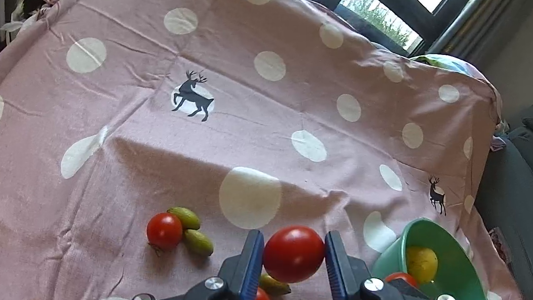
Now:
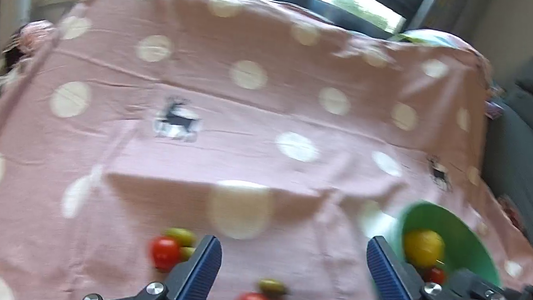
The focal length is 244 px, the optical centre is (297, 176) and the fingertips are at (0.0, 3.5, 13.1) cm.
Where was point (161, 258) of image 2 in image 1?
[162, 236]
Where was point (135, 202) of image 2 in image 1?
[140, 173]
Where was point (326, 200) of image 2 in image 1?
[333, 203]
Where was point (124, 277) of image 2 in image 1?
[116, 252]
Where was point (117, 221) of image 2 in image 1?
[117, 190]
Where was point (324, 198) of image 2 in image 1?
[332, 200]
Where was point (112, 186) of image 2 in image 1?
[118, 152]
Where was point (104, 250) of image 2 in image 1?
[99, 220]
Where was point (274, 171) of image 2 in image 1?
[285, 165]
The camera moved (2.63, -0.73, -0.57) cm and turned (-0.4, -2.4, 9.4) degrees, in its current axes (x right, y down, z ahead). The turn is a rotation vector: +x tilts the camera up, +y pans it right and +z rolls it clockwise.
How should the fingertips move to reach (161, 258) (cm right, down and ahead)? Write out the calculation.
Same point in image 1: (162, 236)
Lens distortion: too large to triangulate
Depth by eye: about 17.8 cm
Right of the camera: about -11.6 cm
Down from the camera: about 7.0 cm
Offset = (right, down, depth) - fingertips = (-11.6, 7.0, 17.8) - (0.0, 3.5, 13.1) = (-11.6, 3.5, 4.7) cm
If I closed now, would that point be between the fingertips? no
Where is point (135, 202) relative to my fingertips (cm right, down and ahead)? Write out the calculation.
Same point in image 1: (140, 173)
Lens distortion: too large to triangulate
Depth by eye: about 20.6 cm
Right of the camera: about -16.2 cm
Down from the camera: about 2.6 cm
Offset = (right, down, depth) - fingertips = (-16.2, 2.6, 20.6) - (0.0, 3.5, 13.1) = (-16.2, -0.9, 7.5) cm
If I closed now, would that point be between the fingertips? no
